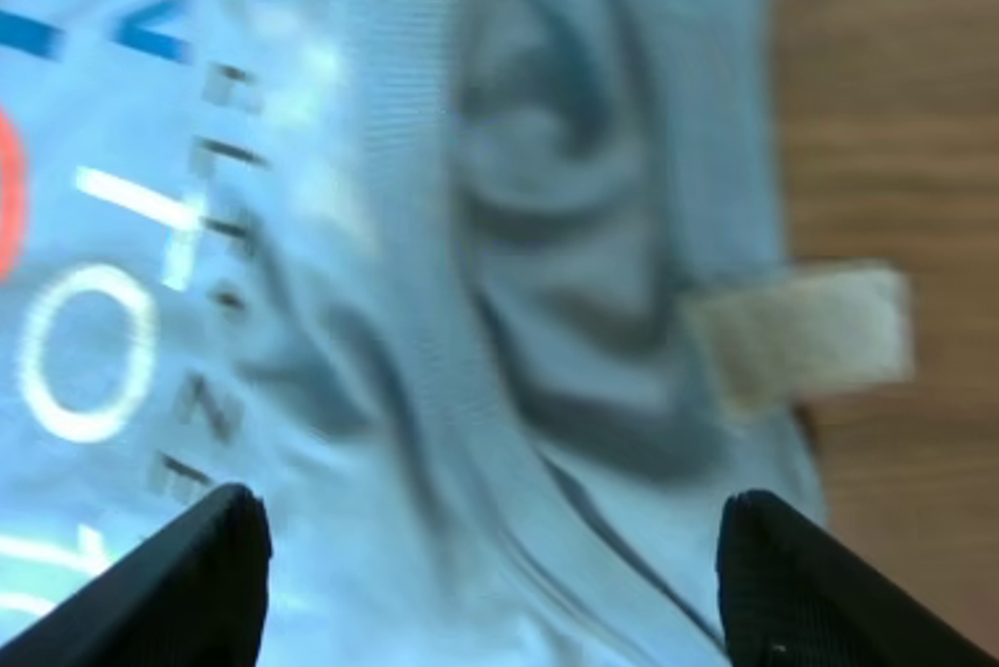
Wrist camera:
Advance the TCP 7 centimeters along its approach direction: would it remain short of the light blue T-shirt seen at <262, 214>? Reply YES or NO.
YES.
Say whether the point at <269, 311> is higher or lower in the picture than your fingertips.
Higher.
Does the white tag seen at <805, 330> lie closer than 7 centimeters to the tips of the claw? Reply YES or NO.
NO.
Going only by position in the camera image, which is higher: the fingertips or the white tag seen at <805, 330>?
The white tag seen at <805, 330>.
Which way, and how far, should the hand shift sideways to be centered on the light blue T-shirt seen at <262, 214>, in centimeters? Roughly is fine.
5 centimeters left.
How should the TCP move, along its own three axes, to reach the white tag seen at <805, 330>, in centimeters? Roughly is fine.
7 centimeters right, 4 centimeters down, 10 centimeters forward.
